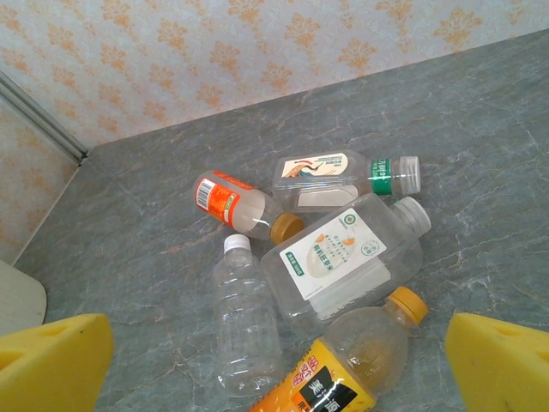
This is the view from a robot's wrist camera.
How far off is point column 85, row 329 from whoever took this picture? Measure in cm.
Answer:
8 centimetres
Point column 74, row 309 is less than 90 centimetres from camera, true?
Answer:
Yes
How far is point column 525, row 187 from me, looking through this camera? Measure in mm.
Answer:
333 millimetres
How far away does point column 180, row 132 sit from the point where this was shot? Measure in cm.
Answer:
68 centimetres
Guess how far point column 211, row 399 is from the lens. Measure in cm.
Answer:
33 centimetres
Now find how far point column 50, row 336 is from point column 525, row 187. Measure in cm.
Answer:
40 centimetres
